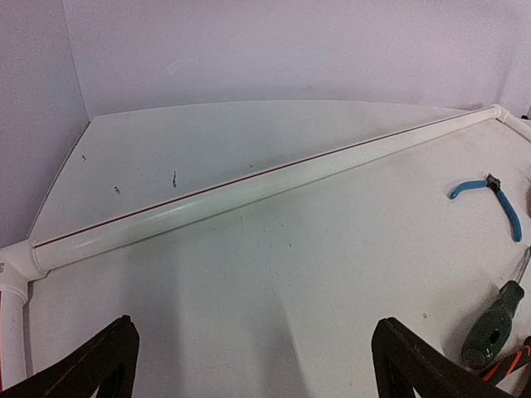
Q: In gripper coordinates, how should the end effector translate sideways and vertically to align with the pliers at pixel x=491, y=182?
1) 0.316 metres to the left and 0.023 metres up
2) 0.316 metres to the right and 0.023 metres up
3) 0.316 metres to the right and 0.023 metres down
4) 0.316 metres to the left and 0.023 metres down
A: 3) 0.316 metres to the right and 0.023 metres down
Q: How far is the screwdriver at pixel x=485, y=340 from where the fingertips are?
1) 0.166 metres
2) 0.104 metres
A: 1) 0.166 metres
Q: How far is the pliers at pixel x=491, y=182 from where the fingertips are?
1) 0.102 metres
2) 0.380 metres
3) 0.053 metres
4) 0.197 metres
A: 2) 0.380 metres
